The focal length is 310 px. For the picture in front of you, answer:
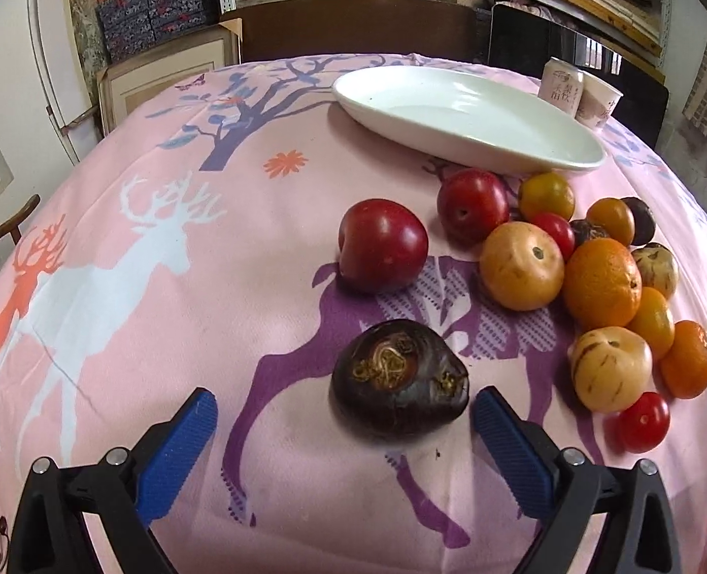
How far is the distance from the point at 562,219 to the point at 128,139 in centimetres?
41.6

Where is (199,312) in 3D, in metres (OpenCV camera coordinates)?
(-0.073, 0.011, 0.135)

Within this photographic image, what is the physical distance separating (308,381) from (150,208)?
0.172 meters

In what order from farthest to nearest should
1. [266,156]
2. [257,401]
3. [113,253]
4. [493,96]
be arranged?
[493,96]
[266,156]
[113,253]
[257,401]

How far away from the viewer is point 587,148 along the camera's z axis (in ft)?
0.705

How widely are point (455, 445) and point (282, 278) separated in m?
0.107

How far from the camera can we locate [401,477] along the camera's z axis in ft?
0.310

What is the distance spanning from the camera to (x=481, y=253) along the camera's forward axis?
0.444 ft

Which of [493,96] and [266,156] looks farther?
[493,96]

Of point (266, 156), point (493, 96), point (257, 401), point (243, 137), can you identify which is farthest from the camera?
point (493, 96)

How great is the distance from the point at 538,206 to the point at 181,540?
0.788ft

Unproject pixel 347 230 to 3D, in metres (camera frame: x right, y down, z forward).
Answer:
(-0.002, -0.023, 0.127)

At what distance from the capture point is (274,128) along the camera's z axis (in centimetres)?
25.2

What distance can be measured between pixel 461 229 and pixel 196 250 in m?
0.144

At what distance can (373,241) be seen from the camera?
0.120 metres

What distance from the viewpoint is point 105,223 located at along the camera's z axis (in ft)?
0.550

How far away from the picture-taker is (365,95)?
27.5cm

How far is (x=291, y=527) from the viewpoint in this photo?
0.269 feet

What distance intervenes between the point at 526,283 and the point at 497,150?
0.286 feet

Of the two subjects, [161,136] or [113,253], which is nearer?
[113,253]

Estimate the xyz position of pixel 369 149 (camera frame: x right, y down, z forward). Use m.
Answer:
(0.012, -0.104, 0.221)

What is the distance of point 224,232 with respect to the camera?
0.553ft

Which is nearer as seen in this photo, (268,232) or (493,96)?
(268,232)
